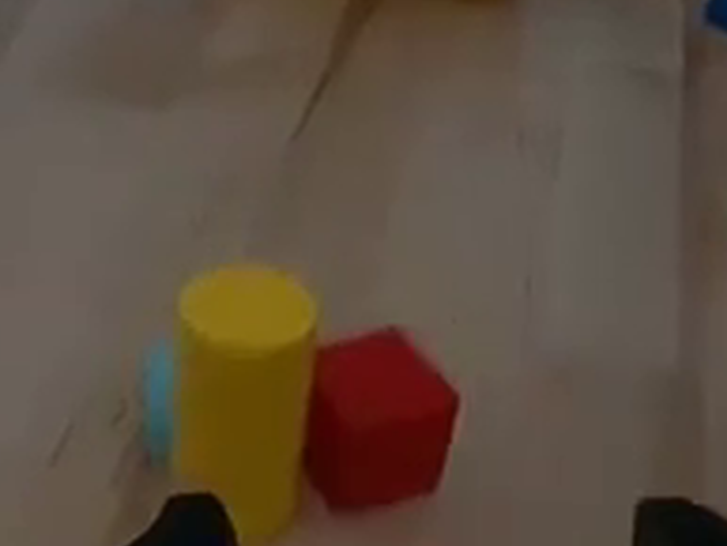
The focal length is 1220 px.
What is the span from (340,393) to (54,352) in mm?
91

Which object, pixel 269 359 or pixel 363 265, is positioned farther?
pixel 363 265

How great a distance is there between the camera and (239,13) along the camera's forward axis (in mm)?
499

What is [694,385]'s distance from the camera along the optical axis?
33.9 centimetres

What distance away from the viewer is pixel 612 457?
311 millimetres

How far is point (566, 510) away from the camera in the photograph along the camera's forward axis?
29.4cm

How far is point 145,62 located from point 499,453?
226mm

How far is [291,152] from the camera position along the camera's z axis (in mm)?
416

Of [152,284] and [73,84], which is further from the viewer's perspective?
[73,84]

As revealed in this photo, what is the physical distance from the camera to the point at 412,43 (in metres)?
0.493

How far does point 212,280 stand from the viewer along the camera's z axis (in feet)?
0.834

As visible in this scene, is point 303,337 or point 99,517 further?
point 99,517

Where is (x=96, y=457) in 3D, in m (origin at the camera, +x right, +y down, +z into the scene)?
(-0.064, 0.045, 0.291)

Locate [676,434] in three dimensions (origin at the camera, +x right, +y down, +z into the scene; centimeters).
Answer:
(8.2, 4.3, 32.2)

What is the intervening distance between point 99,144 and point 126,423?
0.443ft

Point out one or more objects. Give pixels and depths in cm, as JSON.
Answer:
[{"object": "red block", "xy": [382, 416], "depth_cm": 27.1}, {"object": "yellow block", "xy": [250, 389], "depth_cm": 24.6}]

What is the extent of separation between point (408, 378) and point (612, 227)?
143 mm

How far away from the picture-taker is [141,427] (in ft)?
0.989
